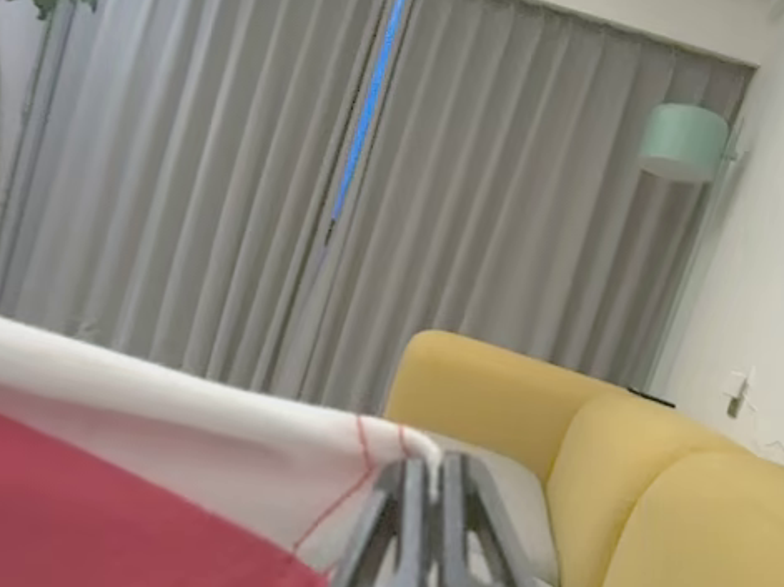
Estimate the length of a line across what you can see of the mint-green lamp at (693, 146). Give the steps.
True size ≈ 28.1 cm
Edges: (645, 131), (724, 156)
Size in the image = √((724 - 645)² + (156 - 131)²) = 83 px
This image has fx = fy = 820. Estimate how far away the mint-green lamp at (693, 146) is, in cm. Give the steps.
Distance from the camera = focal length × true size / size in the image = 820 × 28.1 / 83 = 277.6 cm
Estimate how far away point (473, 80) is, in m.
3.389
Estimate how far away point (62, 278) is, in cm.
359.7
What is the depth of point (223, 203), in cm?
352.2
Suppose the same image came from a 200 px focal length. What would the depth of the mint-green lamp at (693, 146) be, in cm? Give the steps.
Distance from the camera = focal length × true size / size in the image = 200 × 28.1 / 83 = 67.7 cm
